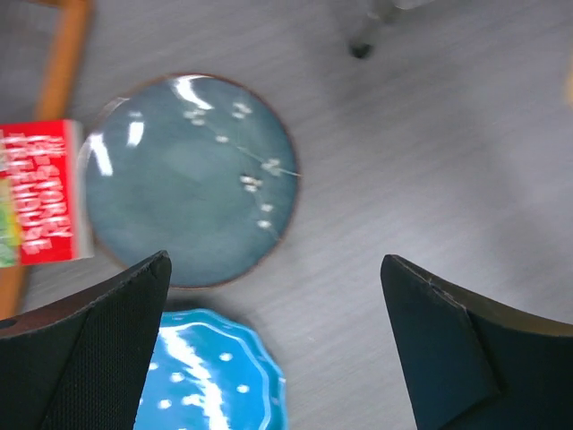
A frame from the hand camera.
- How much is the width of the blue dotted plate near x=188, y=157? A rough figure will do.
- 205 mm.
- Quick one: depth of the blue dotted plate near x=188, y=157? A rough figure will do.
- 360 mm.
